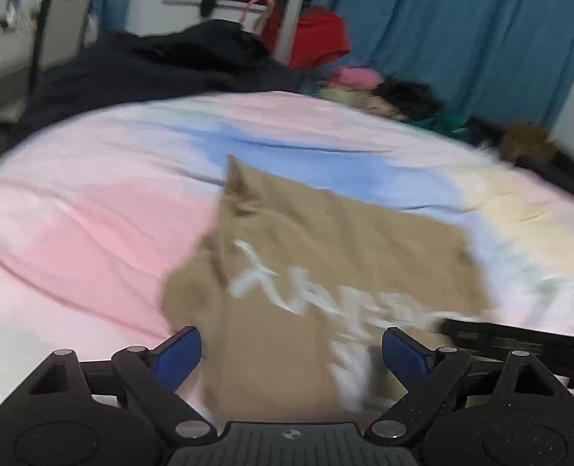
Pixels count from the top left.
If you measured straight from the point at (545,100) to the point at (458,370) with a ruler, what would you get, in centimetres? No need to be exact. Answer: 234 cm
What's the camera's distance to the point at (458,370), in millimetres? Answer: 79 mm
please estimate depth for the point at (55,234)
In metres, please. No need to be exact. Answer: 0.23 m
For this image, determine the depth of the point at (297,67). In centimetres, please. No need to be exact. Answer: 132 cm
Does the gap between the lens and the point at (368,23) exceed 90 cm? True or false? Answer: True
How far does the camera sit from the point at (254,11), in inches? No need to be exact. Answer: 61 in
